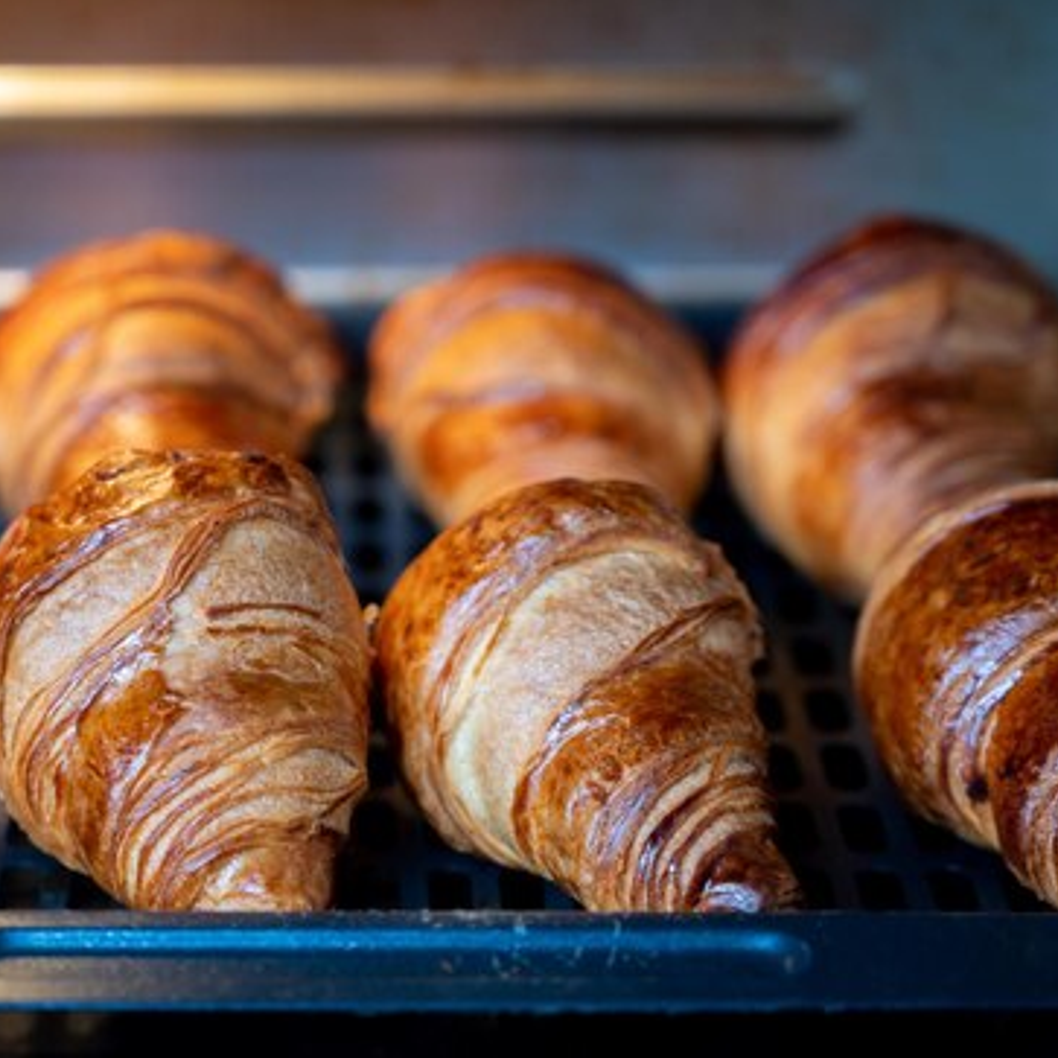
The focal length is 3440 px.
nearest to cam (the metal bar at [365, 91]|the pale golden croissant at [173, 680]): The pale golden croissant
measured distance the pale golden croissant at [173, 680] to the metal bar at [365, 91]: 27 cm
